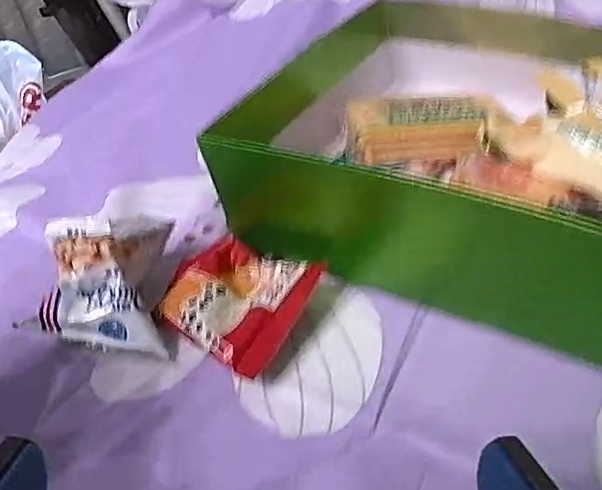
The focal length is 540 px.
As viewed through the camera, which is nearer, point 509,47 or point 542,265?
point 542,265

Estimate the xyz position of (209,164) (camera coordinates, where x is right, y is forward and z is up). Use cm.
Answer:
(-4.1, 24.2, 3.7)

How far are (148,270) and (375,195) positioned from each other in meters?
0.113

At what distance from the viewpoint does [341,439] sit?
182mm

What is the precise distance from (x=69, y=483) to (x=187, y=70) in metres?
0.370

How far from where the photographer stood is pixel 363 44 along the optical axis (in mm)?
330

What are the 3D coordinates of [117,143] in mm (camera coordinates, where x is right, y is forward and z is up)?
(-134, 382, 77)

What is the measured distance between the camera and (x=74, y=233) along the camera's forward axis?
237 mm

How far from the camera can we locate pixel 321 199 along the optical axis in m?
0.216

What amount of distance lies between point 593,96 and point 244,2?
41.3 centimetres

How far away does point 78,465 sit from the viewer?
0.623 ft

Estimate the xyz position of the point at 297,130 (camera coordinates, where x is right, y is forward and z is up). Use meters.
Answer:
(-0.001, 0.294, 0.062)

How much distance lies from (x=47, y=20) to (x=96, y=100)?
1458mm

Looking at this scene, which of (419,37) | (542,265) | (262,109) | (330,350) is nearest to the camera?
(542,265)

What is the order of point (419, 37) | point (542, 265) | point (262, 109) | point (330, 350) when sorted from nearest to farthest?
point (542, 265)
point (330, 350)
point (262, 109)
point (419, 37)

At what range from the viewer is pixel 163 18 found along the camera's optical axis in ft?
1.749

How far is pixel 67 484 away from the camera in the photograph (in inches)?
7.26

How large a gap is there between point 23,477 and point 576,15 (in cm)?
53.0

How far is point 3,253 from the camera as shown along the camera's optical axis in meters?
0.309

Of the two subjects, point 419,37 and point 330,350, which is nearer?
point 330,350

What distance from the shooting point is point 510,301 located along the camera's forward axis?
192 millimetres

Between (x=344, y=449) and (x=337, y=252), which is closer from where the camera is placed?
(x=344, y=449)

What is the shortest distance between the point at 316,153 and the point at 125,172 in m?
0.130
